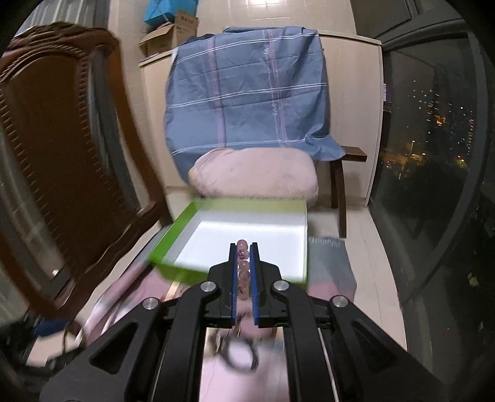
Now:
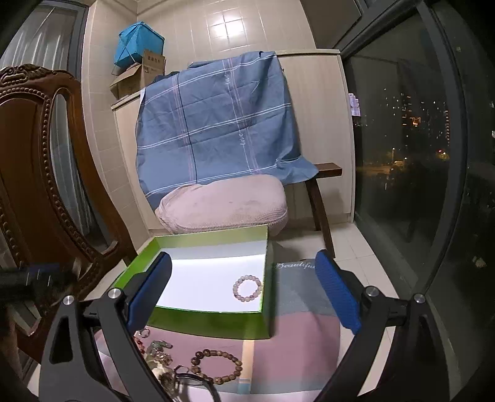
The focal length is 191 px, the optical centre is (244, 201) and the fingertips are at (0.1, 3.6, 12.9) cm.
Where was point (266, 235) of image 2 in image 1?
[306, 211]
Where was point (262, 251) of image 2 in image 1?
[302, 225]
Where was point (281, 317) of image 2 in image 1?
[311, 285]
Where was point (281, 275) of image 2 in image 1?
[311, 248]
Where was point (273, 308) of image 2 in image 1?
[308, 277]
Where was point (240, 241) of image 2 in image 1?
[281, 214]
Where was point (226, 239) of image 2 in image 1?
[267, 209]
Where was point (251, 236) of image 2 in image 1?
[291, 210]
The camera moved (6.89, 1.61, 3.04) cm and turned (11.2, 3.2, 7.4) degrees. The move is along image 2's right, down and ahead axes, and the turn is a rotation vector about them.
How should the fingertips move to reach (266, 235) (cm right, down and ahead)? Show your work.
Match in image 1: (306, 211)
Lens distortion: small
With the camera's turn undone = (306, 211) rotated by (-11.2, -3.2, -7.4) degrees = (299, 241)
Shift in x = 299 - 266 = 33 px
Pixels from centre = 299 - 244 = 55 px
Depth = (focal length * move right - pixels from centre * move ahead) / shift = (191 * 6.89 - 55 * 3.04) / 33 = (1315.99 - 167.2) / 33 = 1148.79 / 33 = 34.8 cm
Right of the camera ~ 4.2 cm
Down from the camera ~ 6.3 cm
From the fingertips = (right, down, depth) - fingertips = (4.2, 6.3, 34.8) - (0.1, 3.6, 12.9) = (4.1, 2.7, 21.9) cm
If I closed now, would that point be between the fingertips? no
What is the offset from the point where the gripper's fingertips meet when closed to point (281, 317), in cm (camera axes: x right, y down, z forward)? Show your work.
Match in image 1: (311, 285)
Lens distortion: too large to triangulate
Depth ~ 23.9 cm
Right of the camera ~ 5.4 cm
Down from the camera ~ 17.2 cm
From the fingertips = (right, down, depth) - fingertips = (5.4, 17.2, 23.9) - (0.1, 3.6, 12.9) = (5.3, 13.6, 11.0) cm
If I closed now, would that point be between the fingertips? no
